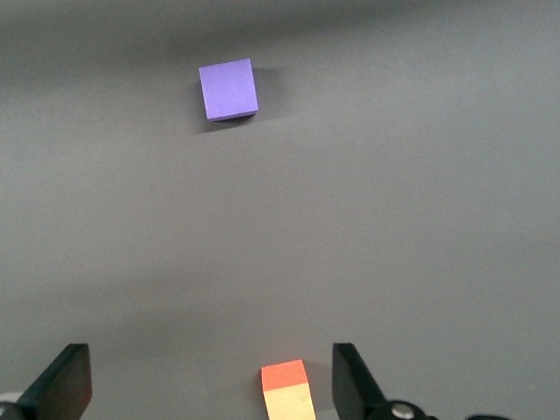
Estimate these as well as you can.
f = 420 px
* **the purple block at (x=229, y=88) width (real):** 0.061m
* **depth reading for the purple block at (x=229, y=88):** 0.478m
* **the orange block at (x=285, y=380) z-depth:** 0.555m
* **true distance the purple block at (x=229, y=88) to the orange block at (x=285, y=380):** 0.386m
